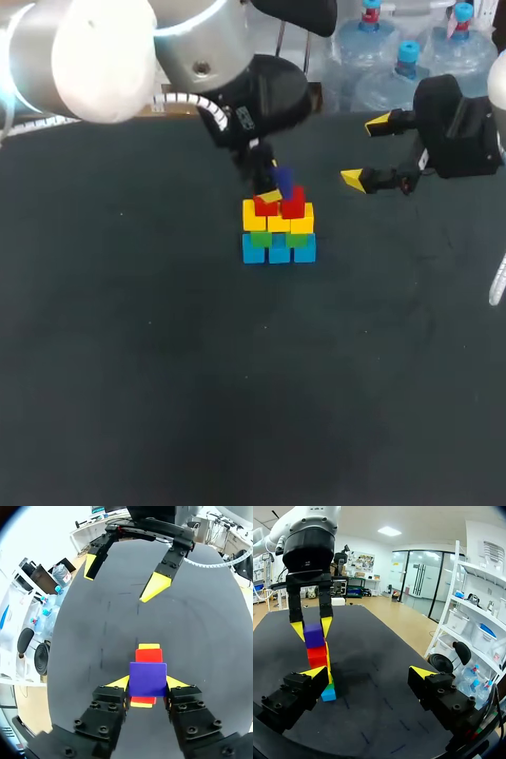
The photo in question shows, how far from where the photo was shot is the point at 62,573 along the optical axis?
4.535 feet

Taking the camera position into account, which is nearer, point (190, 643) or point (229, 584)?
point (190, 643)

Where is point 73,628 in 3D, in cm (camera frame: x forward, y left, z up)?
(31.2, 16.3, 1.2)

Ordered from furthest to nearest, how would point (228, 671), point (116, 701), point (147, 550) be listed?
point (147, 550) → point (228, 671) → point (116, 701)

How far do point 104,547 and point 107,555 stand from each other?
1.9 centimetres

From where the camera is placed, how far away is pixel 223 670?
0.579 feet

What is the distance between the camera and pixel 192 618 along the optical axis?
23.9 cm

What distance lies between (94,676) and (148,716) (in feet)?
0.516

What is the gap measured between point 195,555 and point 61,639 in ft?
1.989

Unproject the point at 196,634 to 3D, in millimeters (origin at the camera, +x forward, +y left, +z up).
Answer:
(224, -164, -5)

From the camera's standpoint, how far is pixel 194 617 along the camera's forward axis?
0.786 feet

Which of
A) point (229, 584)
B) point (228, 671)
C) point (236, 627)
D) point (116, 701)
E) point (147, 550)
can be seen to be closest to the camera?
point (116, 701)

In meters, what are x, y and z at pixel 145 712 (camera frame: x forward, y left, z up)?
(0.196, -0.033, -0.175)

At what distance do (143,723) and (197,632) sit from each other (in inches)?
9.98

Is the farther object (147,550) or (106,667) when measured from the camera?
(147,550)

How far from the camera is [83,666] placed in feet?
0.869

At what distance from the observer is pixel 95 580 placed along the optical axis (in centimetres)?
36.7

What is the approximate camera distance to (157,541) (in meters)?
0.402

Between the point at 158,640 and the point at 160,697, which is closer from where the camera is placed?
the point at 160,697

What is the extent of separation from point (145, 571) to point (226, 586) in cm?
29.6

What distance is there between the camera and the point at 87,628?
0.299 meters

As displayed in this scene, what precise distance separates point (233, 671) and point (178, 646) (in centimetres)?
17.1

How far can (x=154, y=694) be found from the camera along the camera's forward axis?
3.14 inches
